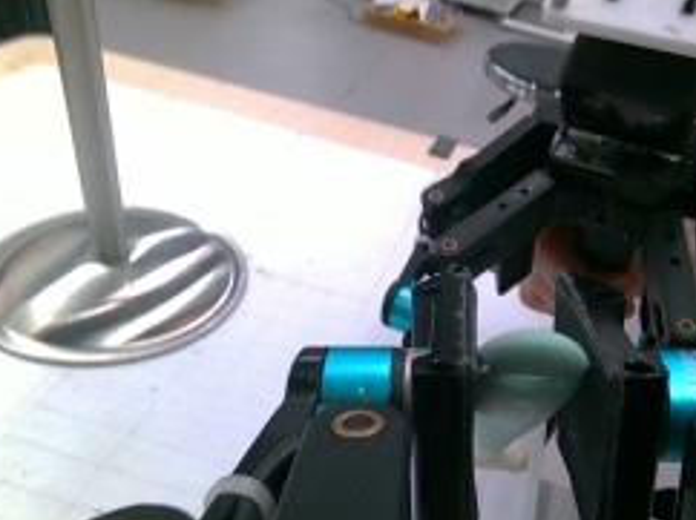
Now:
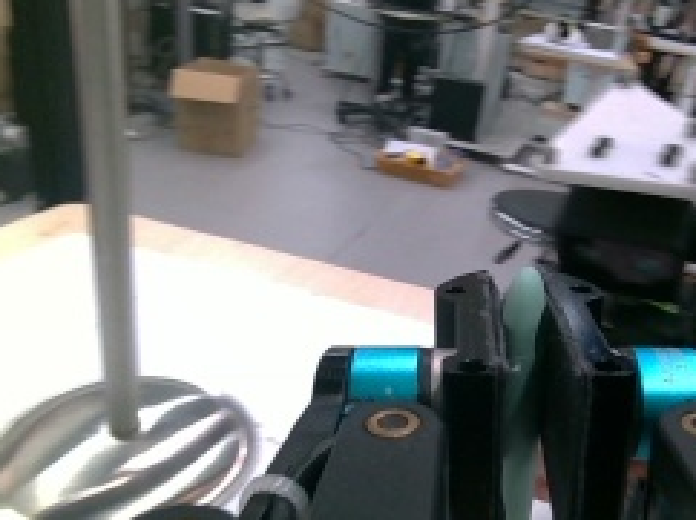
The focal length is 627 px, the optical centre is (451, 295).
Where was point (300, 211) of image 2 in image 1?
[285, 66]
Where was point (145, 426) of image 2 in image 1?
[134, 255]
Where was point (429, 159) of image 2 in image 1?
[422, 12]
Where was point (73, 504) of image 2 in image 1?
[69, 324]
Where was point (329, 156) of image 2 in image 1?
[314, 7]
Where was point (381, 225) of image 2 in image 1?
[370, 83]
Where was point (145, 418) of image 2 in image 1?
[133, 247]
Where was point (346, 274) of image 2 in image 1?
[334, 116]
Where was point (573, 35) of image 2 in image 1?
out of view
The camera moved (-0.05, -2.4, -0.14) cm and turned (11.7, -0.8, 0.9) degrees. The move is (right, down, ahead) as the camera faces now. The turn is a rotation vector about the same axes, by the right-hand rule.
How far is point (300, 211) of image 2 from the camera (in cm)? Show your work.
In image 1: (285, 66)
Lens distortion: small
With the camera's turn undone = (285, 66) rotated by (-11.7, 0.8, -0.9) degrees = (300, 206)
Shift in y = 206 - 211 = -5 px, too small to triangulate
Depth by eye: about 240.0 cm
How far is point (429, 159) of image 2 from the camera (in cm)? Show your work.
In image 1: (422, 12)
Lens distortion: small
With the camera's turn undone = (422, 12) rotated by (-11.7, 0.8, -0.9) degrees = (429, 155)
Shift in y = 155 - 159 = -4 px, too small to triangulate
Depth by eye: about 295.6 cm
